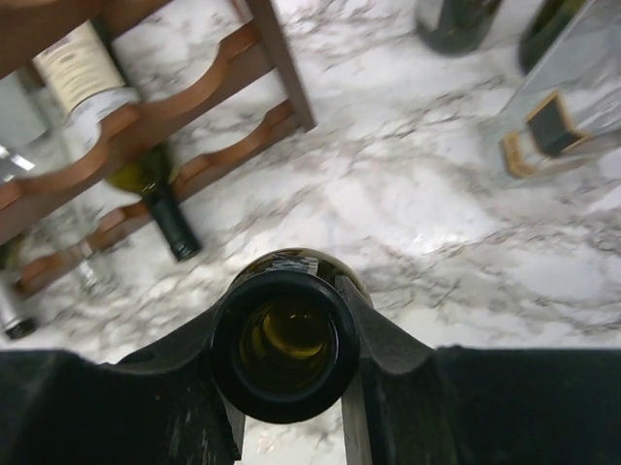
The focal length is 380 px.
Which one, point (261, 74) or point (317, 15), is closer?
point (261, 74)

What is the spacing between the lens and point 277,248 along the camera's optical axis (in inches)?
14.83

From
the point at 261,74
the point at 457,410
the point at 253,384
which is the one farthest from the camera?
the point at 261,74

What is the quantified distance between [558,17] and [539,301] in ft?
0.762

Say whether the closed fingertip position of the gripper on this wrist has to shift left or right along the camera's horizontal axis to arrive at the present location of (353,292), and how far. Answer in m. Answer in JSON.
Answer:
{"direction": "right", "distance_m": 0.019}

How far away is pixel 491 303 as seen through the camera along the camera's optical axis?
34.3cm

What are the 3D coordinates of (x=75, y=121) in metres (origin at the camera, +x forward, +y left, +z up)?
(0.337, 0.214, 0.102)

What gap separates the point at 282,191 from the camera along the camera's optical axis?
38.1 centimetres

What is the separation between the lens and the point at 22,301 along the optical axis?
382 mm

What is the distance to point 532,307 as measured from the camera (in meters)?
0.337

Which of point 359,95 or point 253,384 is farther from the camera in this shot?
point 359,95

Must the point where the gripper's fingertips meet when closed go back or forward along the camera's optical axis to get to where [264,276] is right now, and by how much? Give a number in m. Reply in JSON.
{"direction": "back", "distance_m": 0.052}

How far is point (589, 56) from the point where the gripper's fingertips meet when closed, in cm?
18.2

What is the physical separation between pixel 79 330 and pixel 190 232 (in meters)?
0.176

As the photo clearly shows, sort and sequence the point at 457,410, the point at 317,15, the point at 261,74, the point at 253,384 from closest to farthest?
the point at 457,410, the point at 253,384, the point at 261,74, the point at 317,15

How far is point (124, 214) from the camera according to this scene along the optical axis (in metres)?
0.360

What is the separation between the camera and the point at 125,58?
0.422 meters

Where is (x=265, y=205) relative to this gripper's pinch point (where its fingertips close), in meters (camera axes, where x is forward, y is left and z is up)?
(0.233, 0.042, 0.049)

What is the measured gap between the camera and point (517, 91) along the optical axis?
0.267 m

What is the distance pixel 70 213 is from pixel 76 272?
0.084m

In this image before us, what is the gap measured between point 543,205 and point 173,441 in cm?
37.0

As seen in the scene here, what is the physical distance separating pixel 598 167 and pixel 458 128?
12.8cm

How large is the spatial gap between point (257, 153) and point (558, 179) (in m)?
0.284

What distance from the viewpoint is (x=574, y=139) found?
21.5 centimetres

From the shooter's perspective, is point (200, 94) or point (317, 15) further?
point (317, 15)

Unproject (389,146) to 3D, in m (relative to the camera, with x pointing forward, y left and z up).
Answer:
(0.369, -0.074, 0.086)

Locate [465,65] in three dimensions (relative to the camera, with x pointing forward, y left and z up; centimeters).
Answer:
(36.6, -14.7, 16.5)
